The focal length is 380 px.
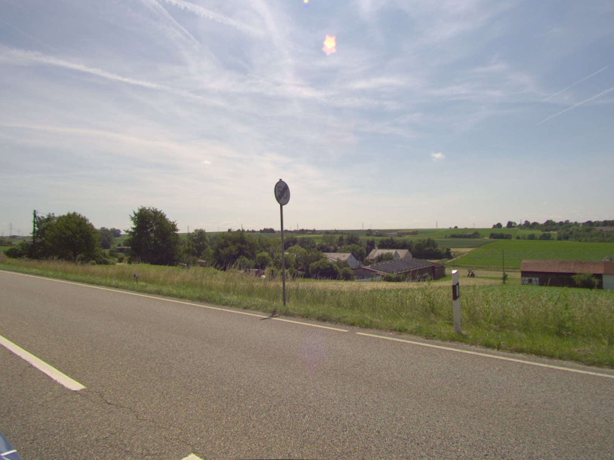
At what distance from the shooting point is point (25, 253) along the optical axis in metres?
65.9

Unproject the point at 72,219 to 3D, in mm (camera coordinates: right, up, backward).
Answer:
(-37871, 1703, -59435)

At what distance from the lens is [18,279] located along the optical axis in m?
16.0

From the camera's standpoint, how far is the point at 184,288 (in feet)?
44.1

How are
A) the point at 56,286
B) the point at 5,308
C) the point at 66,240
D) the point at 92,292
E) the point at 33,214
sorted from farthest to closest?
the point at 33,214 > the point at 66,240 > the point at 56,286 > the point at 92,292 > the point at 5,308

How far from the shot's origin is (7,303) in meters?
8.95

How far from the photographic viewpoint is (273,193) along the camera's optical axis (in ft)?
29.3

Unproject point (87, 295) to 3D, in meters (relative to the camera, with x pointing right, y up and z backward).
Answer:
(-6.38, -1.86, -10.71)

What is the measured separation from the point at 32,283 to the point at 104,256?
67.4 meters

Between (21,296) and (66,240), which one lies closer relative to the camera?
(21,296)

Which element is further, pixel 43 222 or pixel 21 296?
pixel 43 222

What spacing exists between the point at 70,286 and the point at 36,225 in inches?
2638

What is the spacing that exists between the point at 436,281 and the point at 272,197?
14.7 feet

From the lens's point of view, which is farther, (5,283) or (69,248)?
(69,248)

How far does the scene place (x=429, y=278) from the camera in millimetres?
9543

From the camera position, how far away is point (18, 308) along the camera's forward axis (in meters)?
8.27

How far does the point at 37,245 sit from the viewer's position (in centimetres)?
6635

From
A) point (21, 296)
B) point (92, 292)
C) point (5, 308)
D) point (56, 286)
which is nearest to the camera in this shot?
point (5, 308)

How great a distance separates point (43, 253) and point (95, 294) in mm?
68688

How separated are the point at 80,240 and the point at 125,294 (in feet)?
181

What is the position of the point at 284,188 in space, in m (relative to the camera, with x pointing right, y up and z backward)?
(-0.57, 1.01, -9.52)

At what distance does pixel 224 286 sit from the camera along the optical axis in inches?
511

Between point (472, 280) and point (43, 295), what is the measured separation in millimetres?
11453
